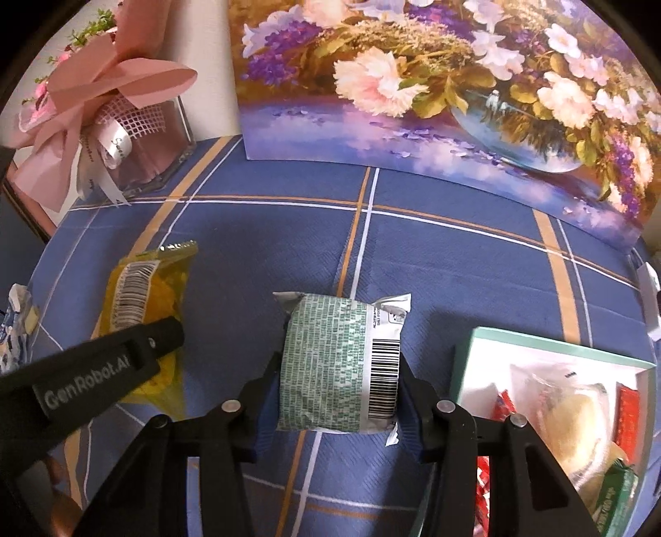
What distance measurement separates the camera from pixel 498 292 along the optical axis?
0.174 m

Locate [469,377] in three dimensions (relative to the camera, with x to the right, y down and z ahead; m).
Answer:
(0.087, 0.057, 0.141)

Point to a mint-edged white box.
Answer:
(550, 351)

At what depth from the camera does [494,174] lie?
8.36 inches

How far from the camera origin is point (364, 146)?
234 millimetres

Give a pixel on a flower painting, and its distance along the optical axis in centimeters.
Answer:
[434, 91], 16.8 centimeters

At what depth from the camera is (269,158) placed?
0.266m

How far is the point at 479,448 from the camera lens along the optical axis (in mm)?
60

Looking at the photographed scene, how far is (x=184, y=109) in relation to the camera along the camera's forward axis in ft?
0.867

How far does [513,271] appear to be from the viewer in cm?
18.3

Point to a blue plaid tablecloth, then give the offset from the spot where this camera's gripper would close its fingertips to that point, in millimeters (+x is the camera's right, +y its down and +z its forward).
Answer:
[454,281], offset (91, -43, 51)

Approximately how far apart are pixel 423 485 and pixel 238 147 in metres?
0.412

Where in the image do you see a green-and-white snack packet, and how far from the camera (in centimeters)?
(340, 359), 9.8 centimeters

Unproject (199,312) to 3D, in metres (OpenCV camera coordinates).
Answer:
(-0.105, 0.017, 0.177)

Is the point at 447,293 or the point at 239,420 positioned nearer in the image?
the point at 239,420

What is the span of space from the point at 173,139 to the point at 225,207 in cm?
17.7

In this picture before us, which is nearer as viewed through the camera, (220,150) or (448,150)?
(448,150)

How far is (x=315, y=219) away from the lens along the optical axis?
21.5 centimetres

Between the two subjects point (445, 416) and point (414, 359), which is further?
point (414, 359)

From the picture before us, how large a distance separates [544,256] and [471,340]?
6.32 inches

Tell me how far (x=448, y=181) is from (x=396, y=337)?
8.57 inches

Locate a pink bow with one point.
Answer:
(119,136)
